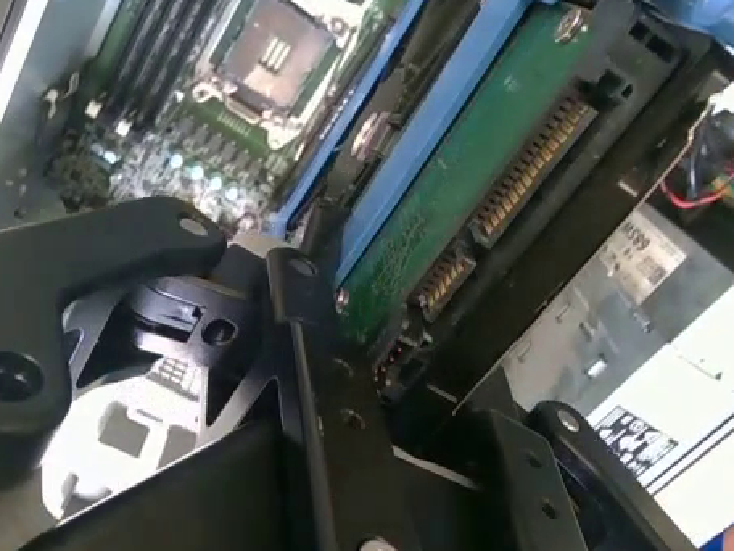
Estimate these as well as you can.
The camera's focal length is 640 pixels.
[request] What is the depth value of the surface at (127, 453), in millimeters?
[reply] 559
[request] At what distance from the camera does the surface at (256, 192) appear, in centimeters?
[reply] 44.2
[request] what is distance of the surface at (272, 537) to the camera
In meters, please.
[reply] 0.071
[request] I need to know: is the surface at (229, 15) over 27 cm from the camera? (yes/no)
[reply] yes
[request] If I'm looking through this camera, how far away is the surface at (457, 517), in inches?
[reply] 3.5
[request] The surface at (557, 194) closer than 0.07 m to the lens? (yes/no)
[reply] no
